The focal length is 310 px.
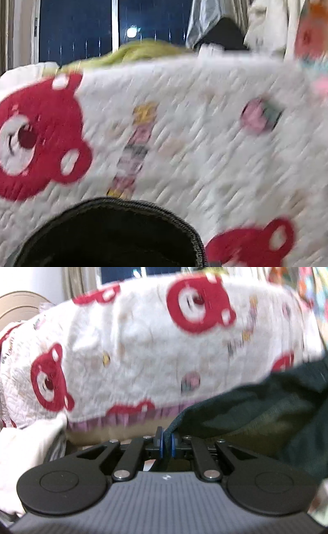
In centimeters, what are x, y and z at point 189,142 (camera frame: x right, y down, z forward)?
(4.2, 1.4, 52.8)

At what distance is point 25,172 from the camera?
0.529 meters

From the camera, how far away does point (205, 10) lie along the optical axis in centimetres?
240.7

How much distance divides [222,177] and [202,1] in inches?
88.38

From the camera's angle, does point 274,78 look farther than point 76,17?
No

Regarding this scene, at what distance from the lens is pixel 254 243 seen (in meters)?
0.496

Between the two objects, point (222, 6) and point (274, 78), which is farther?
point (222, 6)

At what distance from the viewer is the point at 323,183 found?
51.5 centimetres

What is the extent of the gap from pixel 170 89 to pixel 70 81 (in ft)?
0.616

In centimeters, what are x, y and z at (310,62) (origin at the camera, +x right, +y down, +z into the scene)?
(29.2, -15.8, 58.9)

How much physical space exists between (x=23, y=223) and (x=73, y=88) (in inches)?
10.14

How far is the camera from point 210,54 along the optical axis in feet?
1.904

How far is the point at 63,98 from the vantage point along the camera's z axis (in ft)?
1.818

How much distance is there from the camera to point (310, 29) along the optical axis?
2.859 feet

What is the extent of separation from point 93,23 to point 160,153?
227.0cm

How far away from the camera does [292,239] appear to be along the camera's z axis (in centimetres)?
51.7

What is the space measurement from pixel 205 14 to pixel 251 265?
226.6 centimetres

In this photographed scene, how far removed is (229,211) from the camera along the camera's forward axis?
501 millimetres

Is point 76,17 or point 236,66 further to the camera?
point 76,17

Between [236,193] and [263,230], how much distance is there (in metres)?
0.084

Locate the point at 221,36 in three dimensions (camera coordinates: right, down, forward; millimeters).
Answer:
(356, -656, 1994)
